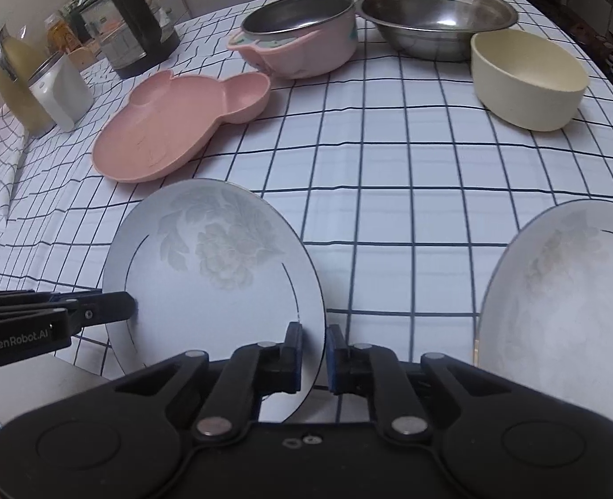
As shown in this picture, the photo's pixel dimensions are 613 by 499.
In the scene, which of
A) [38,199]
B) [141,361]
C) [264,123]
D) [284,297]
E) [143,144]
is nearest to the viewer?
[284,297]

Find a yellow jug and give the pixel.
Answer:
[18,79]

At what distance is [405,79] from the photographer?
0.972 ft

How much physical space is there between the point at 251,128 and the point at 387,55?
0.179 metres

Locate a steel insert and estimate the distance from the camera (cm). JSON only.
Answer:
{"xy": [297, 14], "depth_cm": 33.0}

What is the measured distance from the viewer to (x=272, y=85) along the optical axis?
13.34 inches

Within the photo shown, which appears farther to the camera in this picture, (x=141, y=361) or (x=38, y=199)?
(x=38, y=199)

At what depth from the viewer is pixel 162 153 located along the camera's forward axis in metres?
0.327

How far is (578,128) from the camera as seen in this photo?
0.222 metres

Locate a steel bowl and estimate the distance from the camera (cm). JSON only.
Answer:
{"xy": [435, 16], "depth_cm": 32.9}

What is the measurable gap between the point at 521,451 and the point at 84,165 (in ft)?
1.660

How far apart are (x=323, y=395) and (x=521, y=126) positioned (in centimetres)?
26.3

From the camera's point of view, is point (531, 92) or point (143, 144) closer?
point (531, 92)

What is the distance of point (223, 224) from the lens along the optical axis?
16.4 centimetres

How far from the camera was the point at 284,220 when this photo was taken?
146 millimetres

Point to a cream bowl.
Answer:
[530,79]

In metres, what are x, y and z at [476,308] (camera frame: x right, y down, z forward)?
(0.104, 0.036, 0.181)

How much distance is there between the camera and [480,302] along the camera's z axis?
0.182 meters

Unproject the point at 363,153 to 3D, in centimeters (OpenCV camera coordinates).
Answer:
(4.6, -7.9, 26.0)

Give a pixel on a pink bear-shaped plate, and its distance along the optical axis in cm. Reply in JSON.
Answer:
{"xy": [164, 127], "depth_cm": 35.2}

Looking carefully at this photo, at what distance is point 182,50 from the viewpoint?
1.580 ft

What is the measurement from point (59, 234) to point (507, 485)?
0.442 m
